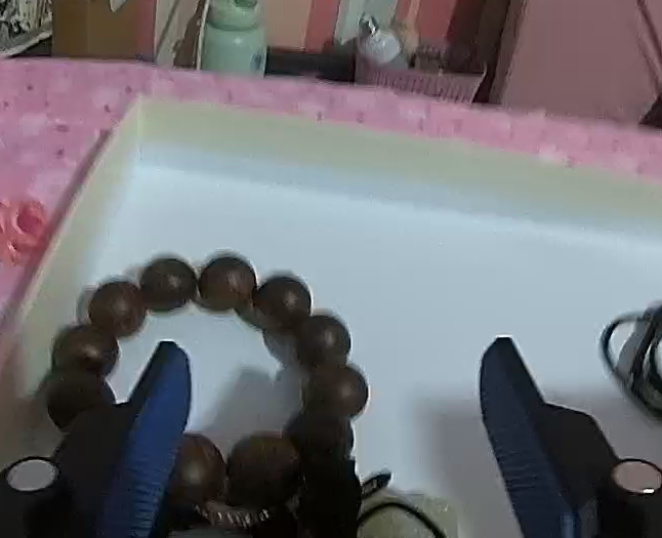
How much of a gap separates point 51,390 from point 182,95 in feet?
0.623

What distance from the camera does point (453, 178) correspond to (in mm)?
265

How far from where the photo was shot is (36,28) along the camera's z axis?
543 millimetres

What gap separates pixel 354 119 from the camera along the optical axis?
30.7cm

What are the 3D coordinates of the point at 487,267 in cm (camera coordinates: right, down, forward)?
(6.3, 0.0, 25.2)

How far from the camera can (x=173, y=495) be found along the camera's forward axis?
142 mm

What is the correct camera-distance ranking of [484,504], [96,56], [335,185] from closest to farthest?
[484,504] → [335,185] → [96,56]

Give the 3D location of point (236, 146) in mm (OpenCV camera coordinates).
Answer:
(-39, -50, 254)

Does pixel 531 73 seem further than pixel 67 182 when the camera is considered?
Yes

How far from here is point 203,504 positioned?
0.144 meters

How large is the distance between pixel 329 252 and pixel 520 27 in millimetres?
720

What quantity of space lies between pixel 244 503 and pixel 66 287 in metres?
0.086

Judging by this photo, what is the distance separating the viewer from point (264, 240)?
0.788 ft

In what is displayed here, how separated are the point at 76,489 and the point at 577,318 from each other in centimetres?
20.9

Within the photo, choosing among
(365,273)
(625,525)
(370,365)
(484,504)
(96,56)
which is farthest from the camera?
(96,56)

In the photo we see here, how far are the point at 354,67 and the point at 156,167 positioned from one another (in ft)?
2.463

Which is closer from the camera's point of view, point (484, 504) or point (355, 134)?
point (484, 504)

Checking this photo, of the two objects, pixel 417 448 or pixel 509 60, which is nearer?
pixel 417 448

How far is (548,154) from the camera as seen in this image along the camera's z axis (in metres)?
0.320

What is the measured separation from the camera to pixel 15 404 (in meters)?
0.147

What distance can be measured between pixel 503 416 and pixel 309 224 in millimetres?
160

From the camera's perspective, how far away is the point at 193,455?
14.4 cm

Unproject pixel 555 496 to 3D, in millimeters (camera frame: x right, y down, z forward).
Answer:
(30, 31, 77)
